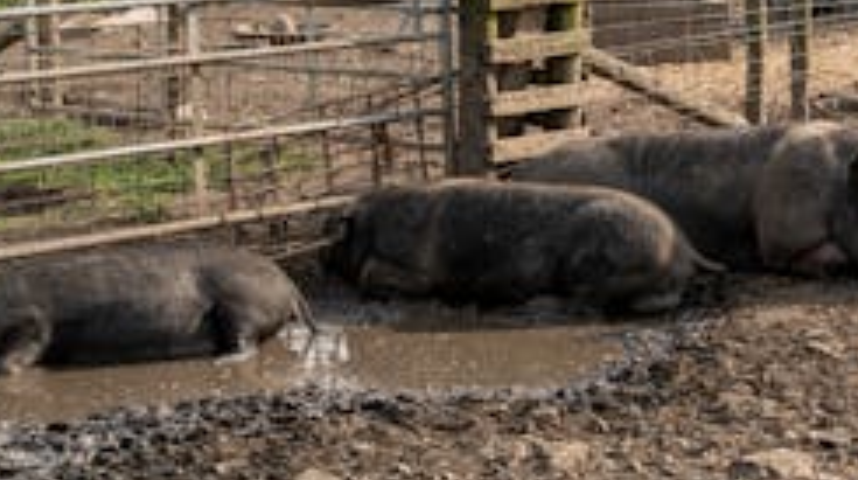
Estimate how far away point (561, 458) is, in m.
6.842
